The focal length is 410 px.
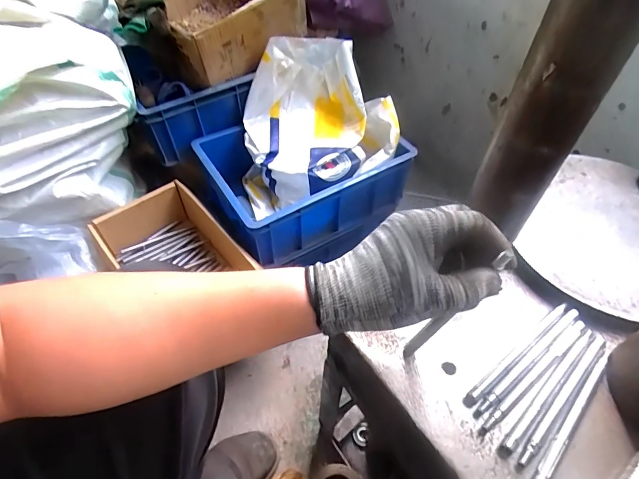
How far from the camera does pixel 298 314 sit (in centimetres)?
31.4

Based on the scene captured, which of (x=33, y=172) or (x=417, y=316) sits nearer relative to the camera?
(x=417, y=316)

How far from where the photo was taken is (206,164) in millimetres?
851

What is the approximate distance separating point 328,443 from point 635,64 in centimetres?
87.8

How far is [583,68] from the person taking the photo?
0.286 m

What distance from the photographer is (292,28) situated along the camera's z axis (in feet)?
2.908

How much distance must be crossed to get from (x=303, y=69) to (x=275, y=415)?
0.707 meters

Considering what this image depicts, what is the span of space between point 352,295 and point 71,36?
747 millimetres

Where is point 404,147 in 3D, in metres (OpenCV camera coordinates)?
(0.175, -0.190, 0.848)

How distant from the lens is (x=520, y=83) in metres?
0.325

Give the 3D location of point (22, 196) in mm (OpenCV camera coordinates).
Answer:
(-513, -74, 709)

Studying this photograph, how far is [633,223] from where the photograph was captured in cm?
50.9

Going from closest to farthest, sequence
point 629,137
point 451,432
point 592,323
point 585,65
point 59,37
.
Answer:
point 585,65, point 451,432, point 592,323, point 59,37, point 629,137

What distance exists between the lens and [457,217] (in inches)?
11.80

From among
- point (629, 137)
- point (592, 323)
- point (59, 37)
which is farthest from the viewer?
point (629, 137)

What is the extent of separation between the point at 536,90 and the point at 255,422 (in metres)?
0.716

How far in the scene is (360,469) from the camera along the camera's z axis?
747 millimetres

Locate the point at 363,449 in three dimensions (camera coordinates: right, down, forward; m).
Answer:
(0.081, 0.389, 0.759)

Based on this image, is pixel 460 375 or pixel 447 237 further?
pixel 460 375

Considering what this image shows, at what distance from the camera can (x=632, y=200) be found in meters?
0.534

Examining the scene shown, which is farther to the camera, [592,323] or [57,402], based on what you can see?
[592,323]

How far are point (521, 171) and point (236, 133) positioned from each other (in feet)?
2.160

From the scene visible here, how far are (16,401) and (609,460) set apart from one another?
1.597ft
